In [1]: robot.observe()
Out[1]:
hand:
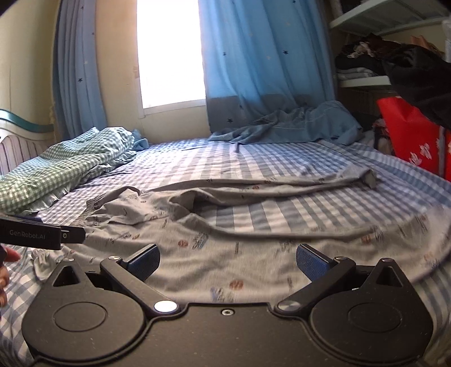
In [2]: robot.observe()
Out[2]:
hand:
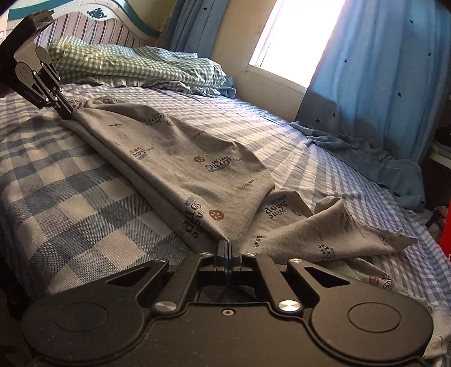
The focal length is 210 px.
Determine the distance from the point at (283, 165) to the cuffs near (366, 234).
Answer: About 24.3 centimetres.
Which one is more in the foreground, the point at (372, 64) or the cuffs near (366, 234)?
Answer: The cuffs near (366, 234) are closest.
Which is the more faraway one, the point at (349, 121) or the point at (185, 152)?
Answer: It would be the point at (349, 121).
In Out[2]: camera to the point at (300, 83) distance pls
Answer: Somewhere near 127.7 centimetres.
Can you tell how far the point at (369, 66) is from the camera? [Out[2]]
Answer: It's about 99.7 centimetres away.
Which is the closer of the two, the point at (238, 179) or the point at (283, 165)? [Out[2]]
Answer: The point at (238, 179) sits closer.
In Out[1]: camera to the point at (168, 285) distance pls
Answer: It's roughly 23.0 centimetres from the lens.
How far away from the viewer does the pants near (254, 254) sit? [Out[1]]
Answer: I'd say 28.4 centimetres.
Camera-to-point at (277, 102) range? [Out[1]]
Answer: It's 138.4 centimetres away.
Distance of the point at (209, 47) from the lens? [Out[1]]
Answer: Looks like 122.5 centimetres.
